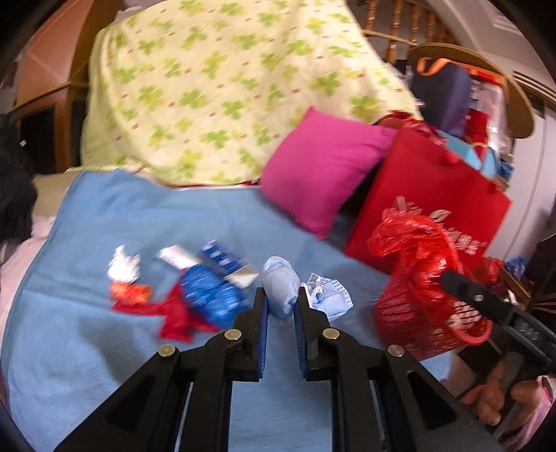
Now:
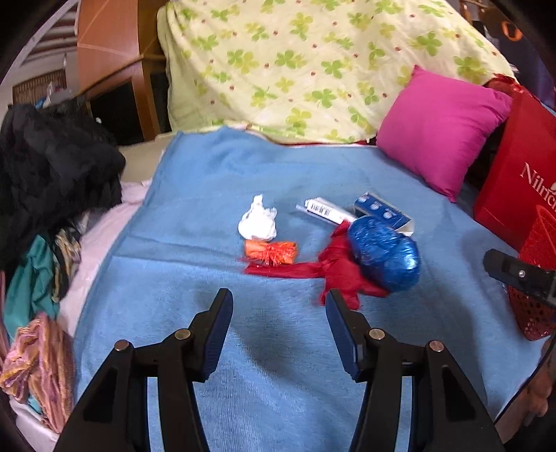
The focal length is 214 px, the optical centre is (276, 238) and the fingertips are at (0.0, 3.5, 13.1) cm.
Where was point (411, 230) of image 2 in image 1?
[255, 272]
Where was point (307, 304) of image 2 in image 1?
[154, 337]
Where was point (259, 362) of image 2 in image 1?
[117, 379]
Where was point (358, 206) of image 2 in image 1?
[200, 254]
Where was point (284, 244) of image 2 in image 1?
[137, 287]
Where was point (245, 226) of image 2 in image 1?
[111, 272]
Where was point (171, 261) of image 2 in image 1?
[63, 298]
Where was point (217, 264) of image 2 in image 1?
[94, 302]
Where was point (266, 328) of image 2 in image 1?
[124, 354]
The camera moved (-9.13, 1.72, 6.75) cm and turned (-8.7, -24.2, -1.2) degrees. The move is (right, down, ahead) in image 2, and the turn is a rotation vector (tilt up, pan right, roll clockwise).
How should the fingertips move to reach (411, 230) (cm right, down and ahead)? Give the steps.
Match in image 1: (255, 272)
Lens distortion: too large to triangulate
Depth ≈ 24.9 cm
Right of the camera ≈ 18.3 cm
Down from the camera ≈ -1.1 cm
Offset = (right, down, depth) − fingertips = (18.3, -1.1, 24.9) − (0.0, 3.5, 13.1) = (18.3, -4.6, 11.8) cm
If I closed now, would that point be between the fingertips? no
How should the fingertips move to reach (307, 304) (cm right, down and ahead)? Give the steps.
Match in image 1: (154, 337)
Lens distortion: too large to triangulate
Depth ≈ 23.7 cm
Right of the camera ≈ 3.5 cm
Down from the camera ≈ 7.6 cm
Offset = (right, down, depth) − fingertips = (3.5, 7.6, 23.7) − (0.0, 3.5, 13.1) = (3.5, 4.1, 10.6) cm
If I closed now, would that point be between the fingertips? no
